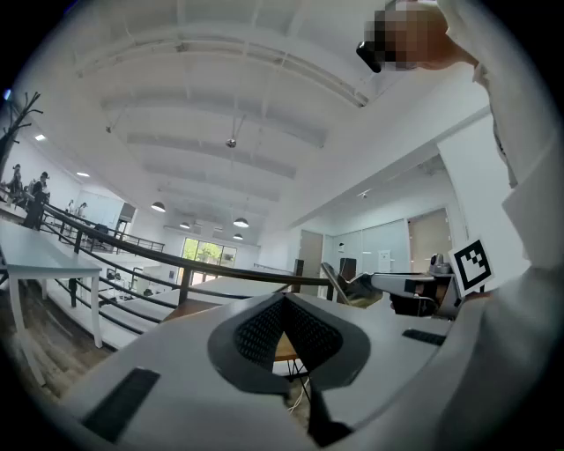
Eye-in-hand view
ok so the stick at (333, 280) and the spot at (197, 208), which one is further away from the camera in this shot the spot at (197, 208)
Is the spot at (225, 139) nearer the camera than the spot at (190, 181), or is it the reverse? the spot at (225, 139)
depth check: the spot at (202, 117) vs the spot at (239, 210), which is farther the spot at (239, 210)
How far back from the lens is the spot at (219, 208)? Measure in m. roughly 6.08 meters
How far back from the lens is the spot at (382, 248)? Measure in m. roughly 2.86 meters
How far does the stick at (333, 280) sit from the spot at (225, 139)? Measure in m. roughly 3.84 meters
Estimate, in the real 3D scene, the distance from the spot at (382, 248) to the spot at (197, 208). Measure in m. roughly 7.74 meters
